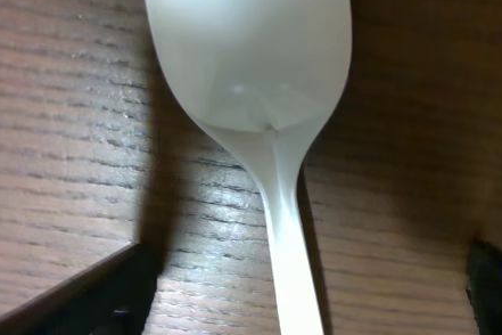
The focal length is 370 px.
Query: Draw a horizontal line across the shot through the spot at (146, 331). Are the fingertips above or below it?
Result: Above.
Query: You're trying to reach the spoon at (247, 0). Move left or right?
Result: Left.
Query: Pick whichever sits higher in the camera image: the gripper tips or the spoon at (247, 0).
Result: The spoon at (247, 0).
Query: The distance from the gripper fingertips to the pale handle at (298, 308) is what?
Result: 0.6 in.
